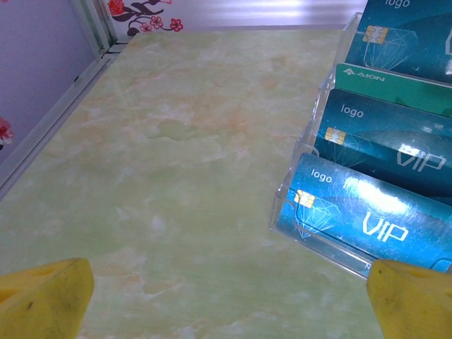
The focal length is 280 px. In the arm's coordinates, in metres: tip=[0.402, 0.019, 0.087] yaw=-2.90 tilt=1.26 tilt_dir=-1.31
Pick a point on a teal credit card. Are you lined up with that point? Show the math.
Teal credit card: pixel (396, 144)
Going straight down, the gripper lands at: (237, 317)
Offset right in the picture ≈ 0.086 m
Offset up in the picture ≈ 0.065 m
Picture right, in the arm's axes = (cos(yaw), sin(yaw)) = (cos(-2.90), sin(-2.90)) = (-0.971, -0.239)
Picture up, in the arm's axes = (-sin(yaw), cos(yaw)) = (0.239, -0.971)
Move = offset right × picture right + offset up × picture up = 0.086 × (-0.971, -0.239) + 0.065 × (0.239, -0.971) = (-0.068, -0.084) m
Goal = tip + move = (0.402, 0.019) + (-0.068, -0.084) = (0.334, -0.065) m
Length of the move = √((-0.068)² + (-0.084)²) = 0.108 m
Lined up (within 0.02 m)? 0.108 ≥ 0.02, so no
